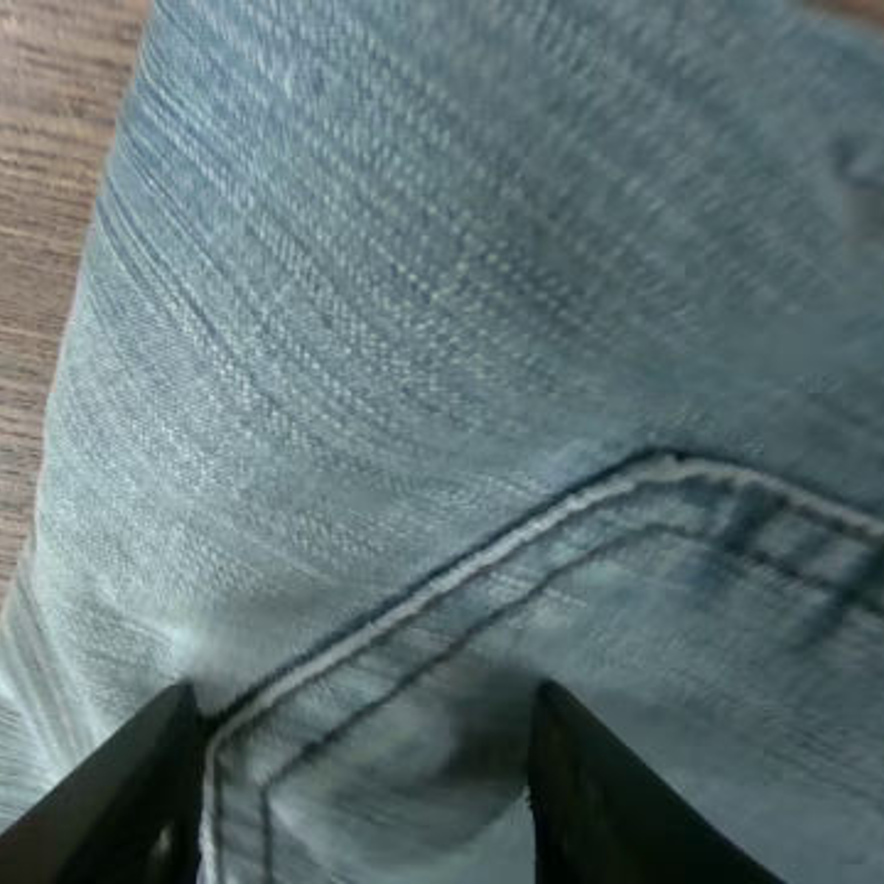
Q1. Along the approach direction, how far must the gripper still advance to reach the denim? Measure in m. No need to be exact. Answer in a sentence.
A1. It's 0.04 m.

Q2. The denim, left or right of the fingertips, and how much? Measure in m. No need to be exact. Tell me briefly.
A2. For the denim: 0.03 m to the right.

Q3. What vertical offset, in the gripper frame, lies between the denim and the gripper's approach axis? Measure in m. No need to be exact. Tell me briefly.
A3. A correction of 0.03 m up.

